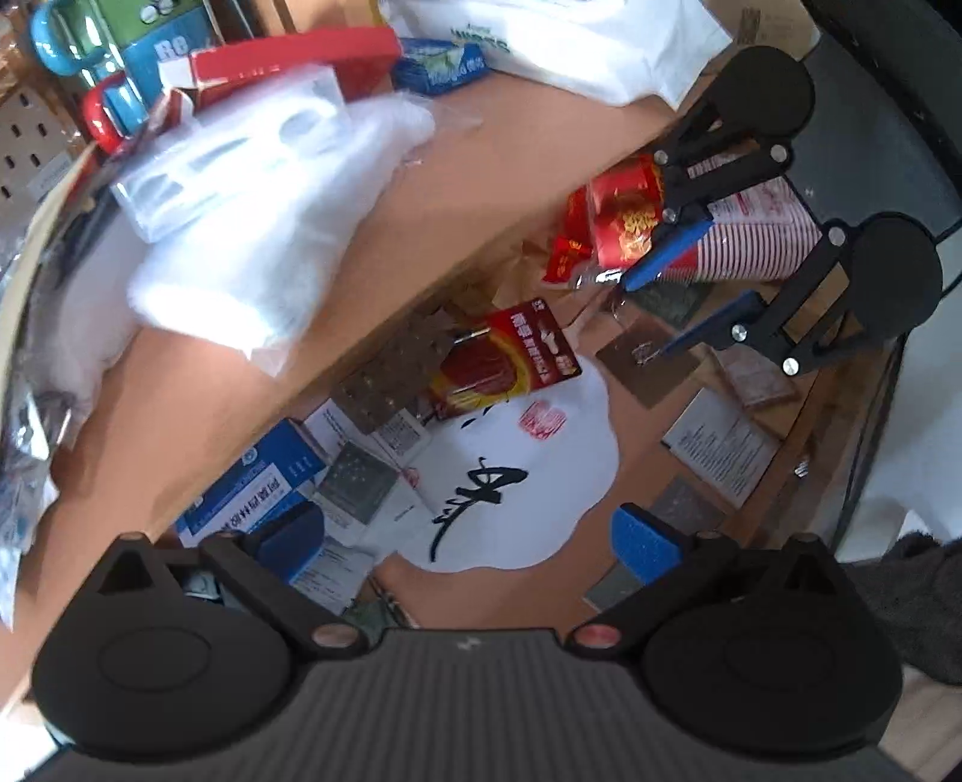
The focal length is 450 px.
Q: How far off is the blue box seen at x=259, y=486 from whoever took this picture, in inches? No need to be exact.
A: It's roughly 11in from the lens.
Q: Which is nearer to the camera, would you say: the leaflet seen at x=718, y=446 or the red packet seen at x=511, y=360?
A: The leaflet, by the look of it.
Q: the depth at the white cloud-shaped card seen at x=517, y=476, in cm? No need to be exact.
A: About 30cm from the camera.
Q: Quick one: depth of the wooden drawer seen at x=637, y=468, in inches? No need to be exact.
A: Roughly 11in from the viewpoint.
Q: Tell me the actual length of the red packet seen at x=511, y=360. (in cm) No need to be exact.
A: It comes to about 11cm.
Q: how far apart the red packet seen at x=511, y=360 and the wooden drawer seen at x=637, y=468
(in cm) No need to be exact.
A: approx 12cm
